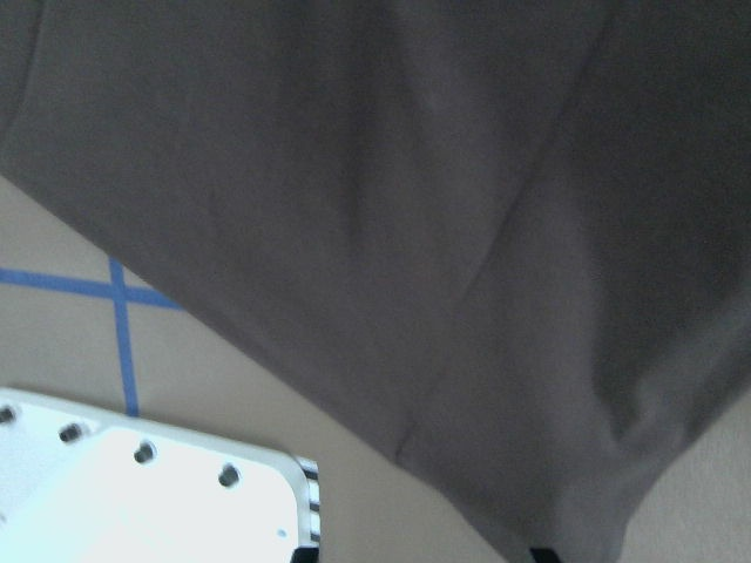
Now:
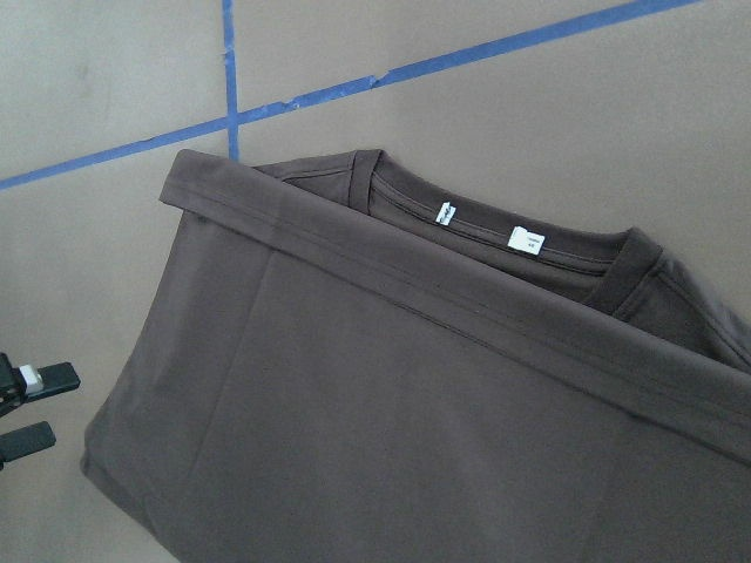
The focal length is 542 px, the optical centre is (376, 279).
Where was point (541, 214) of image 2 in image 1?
out of view
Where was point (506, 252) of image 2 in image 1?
out of view
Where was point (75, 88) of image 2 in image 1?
out of view
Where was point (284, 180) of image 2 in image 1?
out of view
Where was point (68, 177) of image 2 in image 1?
out of view
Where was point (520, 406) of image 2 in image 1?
out of view
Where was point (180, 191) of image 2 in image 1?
out of view
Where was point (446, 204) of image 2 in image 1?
out of view
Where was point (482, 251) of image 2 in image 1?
out of view
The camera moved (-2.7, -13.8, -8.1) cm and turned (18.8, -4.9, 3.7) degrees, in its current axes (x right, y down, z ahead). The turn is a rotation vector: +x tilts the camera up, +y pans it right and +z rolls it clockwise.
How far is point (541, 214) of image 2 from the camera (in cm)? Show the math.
Match in image 1: out of view, so can't triangulate
Depth by eye ≈ 32.4 cm
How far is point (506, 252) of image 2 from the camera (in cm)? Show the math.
Match in image 1: out of view, so can't triangulate
Depth by eye ≈ 33.1 cm
